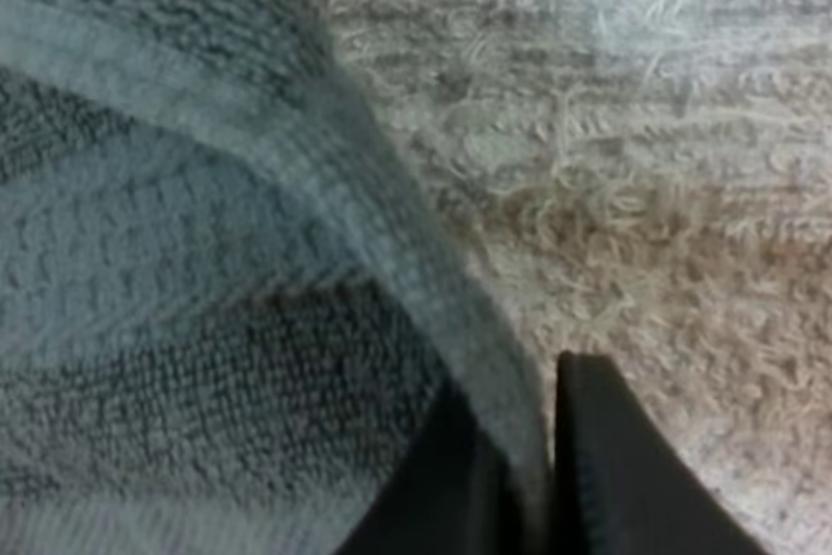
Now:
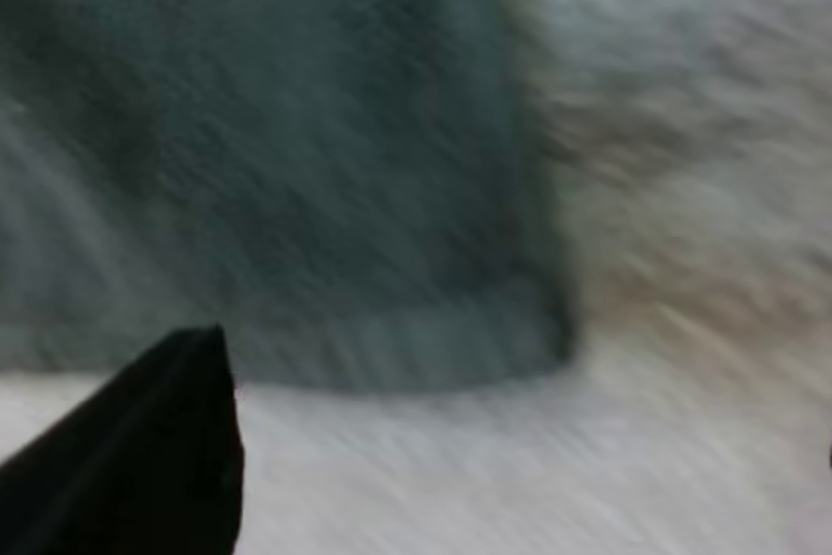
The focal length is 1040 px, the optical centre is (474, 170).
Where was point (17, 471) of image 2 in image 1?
on the gripper
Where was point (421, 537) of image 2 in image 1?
out of view
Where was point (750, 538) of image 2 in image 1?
out of view
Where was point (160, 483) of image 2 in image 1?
on the gripper
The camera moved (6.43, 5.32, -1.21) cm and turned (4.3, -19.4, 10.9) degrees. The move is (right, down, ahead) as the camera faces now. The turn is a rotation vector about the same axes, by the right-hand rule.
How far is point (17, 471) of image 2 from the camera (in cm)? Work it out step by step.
In image 1: it moves with the camera, so can't triangulate
Estimated depth: about 7.8 cm
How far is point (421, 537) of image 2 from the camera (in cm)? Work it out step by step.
In image 1: out of view, so can't triangulate
Estimated depth: about 19.3 cm
